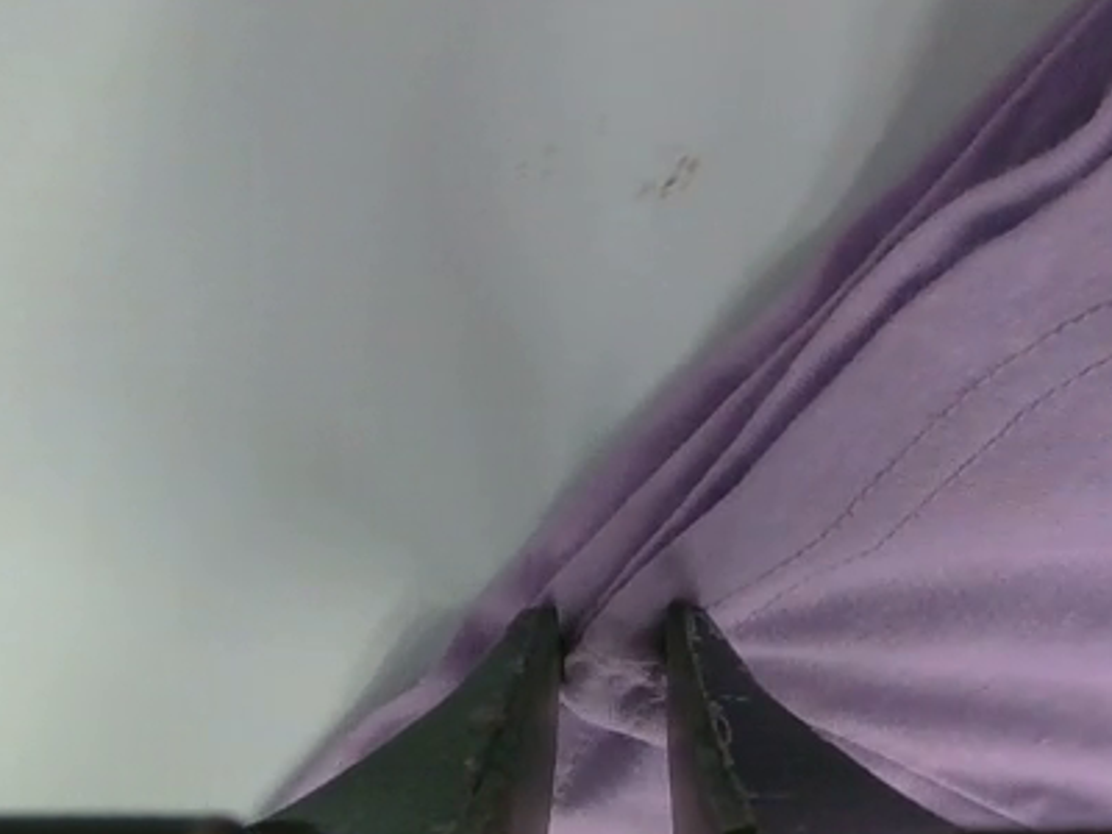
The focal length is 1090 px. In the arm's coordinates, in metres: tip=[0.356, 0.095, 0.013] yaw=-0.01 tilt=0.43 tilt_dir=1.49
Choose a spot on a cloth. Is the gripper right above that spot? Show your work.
Cloth: pixel (1093, 504)
Spot straight below the gripper: (604, 614)
Offset right in the image: about 0.068 m
Offset up in the image: about 0.017 m
Image right, in the arm's axes = (cos(yaw), sin(yaw)) = (cos(-0.01), sin(-0.01)) = (1.000, -0.010)
Image up, in the arm's axes = (-sin(yaw), cos(yaw)) = (0.010, 1.000)
Move = offset right * image right + offset up * image up = 0.068 * (1.000, -0.010) + 0.017 * (0.010, 1.000) = (0.068, 0.016) m
Target = tip + move = (0.356, 0.095) + (0.068, 0.016) = (0.424, 0.111) m
Distance to move = sqrt(0.068^2 + 0.016^2) = 0.070 m
Lined up (within 0.02 m)? 0.070 >= 0.02, so no
